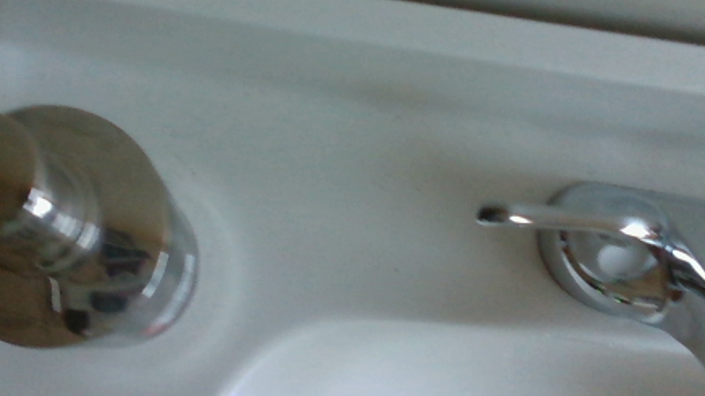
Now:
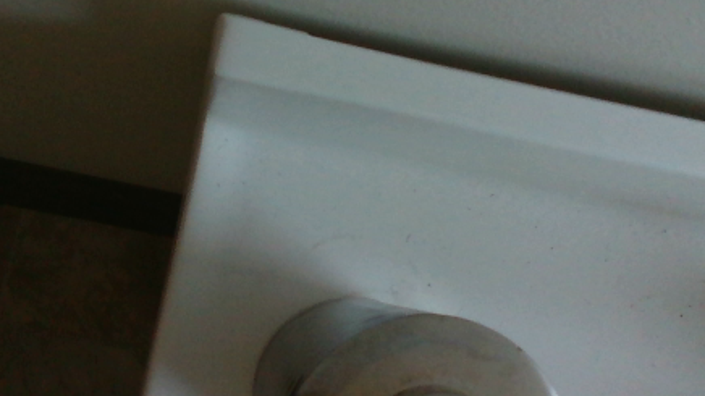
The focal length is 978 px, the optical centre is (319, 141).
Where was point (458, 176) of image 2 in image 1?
[217, 80]
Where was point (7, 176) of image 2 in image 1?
out of view
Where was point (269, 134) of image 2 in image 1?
[47, 52]
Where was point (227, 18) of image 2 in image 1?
out of view
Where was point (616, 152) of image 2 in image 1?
[306, 28]
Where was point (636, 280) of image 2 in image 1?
[377, 160]
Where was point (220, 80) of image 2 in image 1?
out of view
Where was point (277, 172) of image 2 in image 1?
[55, 83]
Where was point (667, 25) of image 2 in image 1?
out of view
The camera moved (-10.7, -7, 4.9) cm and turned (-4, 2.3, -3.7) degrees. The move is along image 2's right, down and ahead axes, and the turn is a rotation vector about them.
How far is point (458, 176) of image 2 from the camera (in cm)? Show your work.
Match in image 1: (217, 80)
Lens distortion: small
Corrected for the turn = (217, 80) rotated by (4, -2.3, 3.7) degrees = (183, 3)
Shift in x = 183 − 458 = -275 px
Pixels from centre = 183 − 319 = -136 px
Depth = (focal length × move right − pixels from centre × move ahead) / shift = (978 × (-10.7) − (-136) × 4.9) / (-275) = (-10464.6 − (-666.4)) / (-275) = -9798.2 / (-275) = 35.6 cm
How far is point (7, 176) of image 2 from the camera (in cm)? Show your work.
Match in image 1: out of view, so can't triangulate
Depth ≈ 110.6 cm
